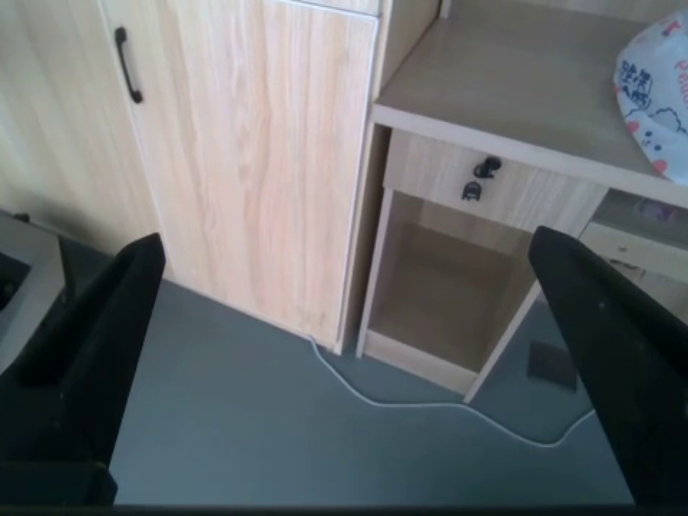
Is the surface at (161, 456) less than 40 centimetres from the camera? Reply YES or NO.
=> NO
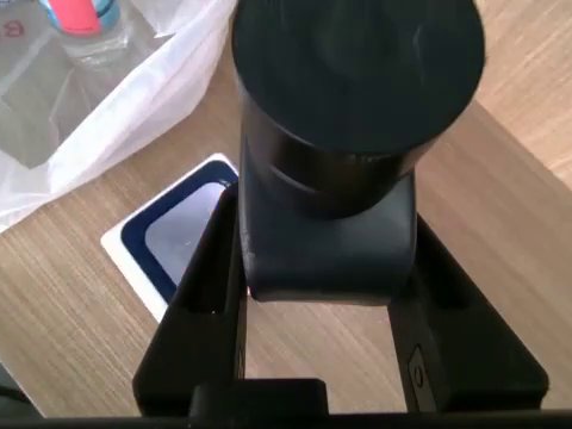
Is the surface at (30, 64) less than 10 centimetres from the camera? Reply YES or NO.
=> NO
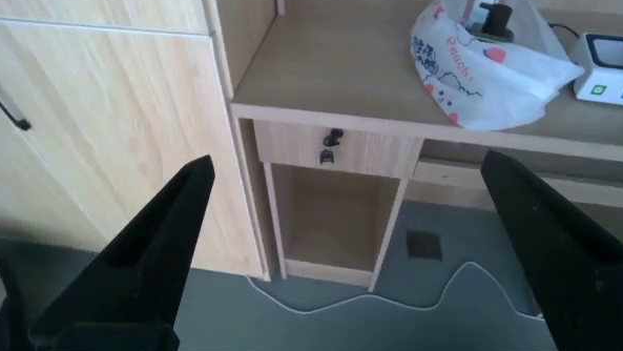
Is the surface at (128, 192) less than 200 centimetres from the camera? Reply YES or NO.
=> YES
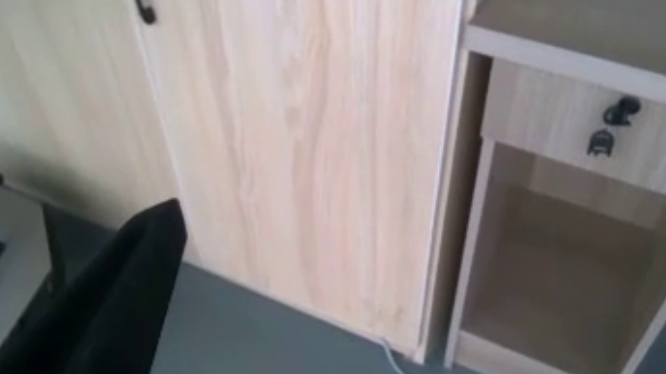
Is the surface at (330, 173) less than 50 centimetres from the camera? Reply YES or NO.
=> NO
